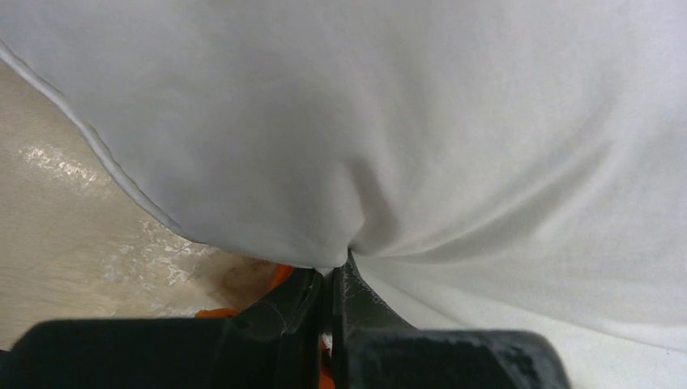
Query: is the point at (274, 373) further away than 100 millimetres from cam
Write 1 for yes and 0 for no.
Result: 0
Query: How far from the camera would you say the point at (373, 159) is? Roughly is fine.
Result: 164 millimetres
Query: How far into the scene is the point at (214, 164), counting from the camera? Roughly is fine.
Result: 150 millimetres
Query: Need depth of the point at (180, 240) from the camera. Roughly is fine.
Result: 253 millimetres
